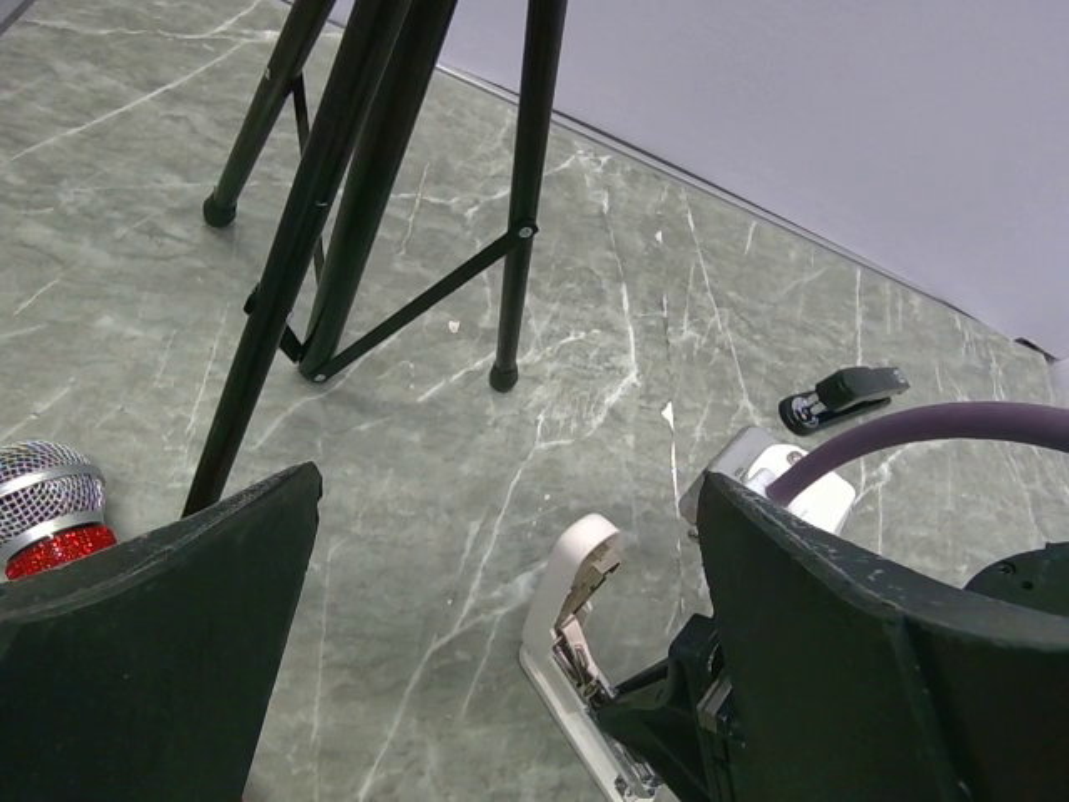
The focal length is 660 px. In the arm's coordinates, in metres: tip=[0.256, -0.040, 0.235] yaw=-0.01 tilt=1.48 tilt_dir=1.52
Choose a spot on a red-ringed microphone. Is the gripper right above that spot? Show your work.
Red-ringed microphone: at (50, 503)
Where the gripper would land: (325, 668)
Gap right in the picture ≈ -0.127 m
Gap up in the picture ≈ 0.043 m
Picture right, in the arm's axes = (cos(yaw), sin(yaw)) = (cos(-0.01), sin(-0.01)) = (1.000, -0.010)
Picture up, in the arm's axes = (-sin(yaw), cos(yaw)) = (0.010, 1.000)
Move = gap right * picture right + gap up * picture up = -0.127 * (1.000, -0.010) + 0.043 * (0.010, 1.000) = (-0.127, 0.044) m
Goal = tip + move = (0.256, -0.040) + (-0.127, 0.044) = (0.129, 0.004) m
Length of the move = sqrt((-0.127)^2 + 0.044^2) = 0.134 m
Lined up (within 0.02 m)? 0.134 >= 0.02, so no
